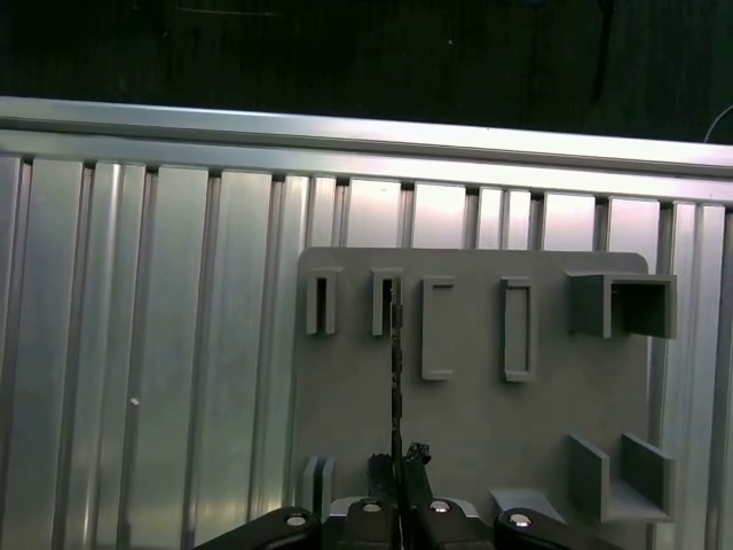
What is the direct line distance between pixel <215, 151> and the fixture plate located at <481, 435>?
roughly 23.4 centimetres
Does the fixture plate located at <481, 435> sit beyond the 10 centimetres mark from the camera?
yes
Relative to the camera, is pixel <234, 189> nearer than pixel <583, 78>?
yes
